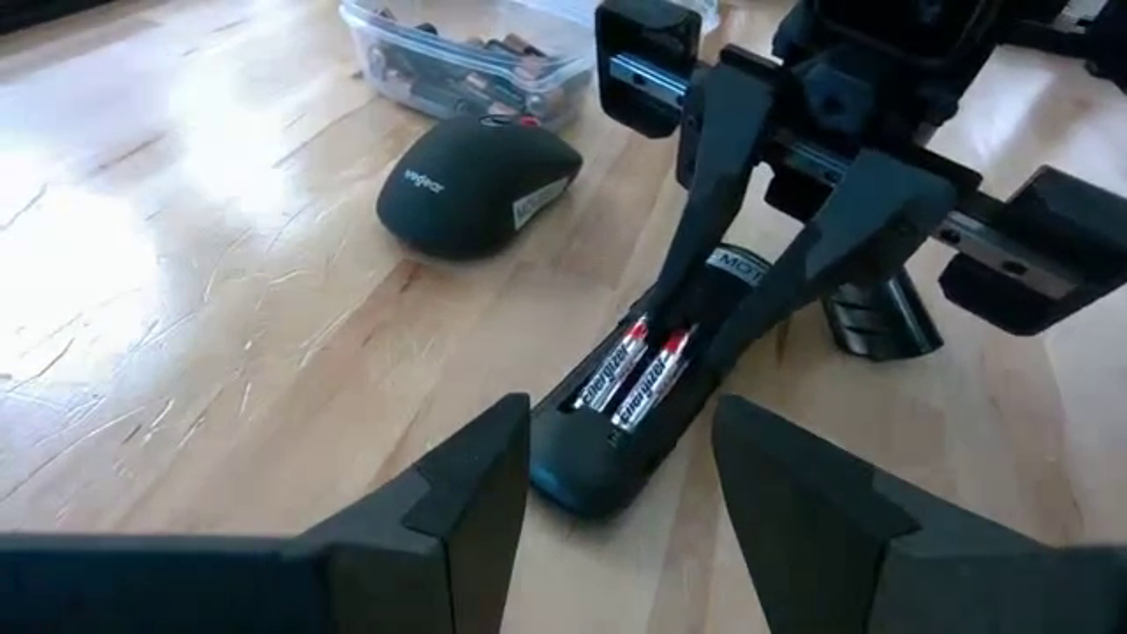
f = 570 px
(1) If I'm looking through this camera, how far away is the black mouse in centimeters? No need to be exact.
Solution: 24 centimetres
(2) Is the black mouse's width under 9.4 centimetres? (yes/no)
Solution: yes
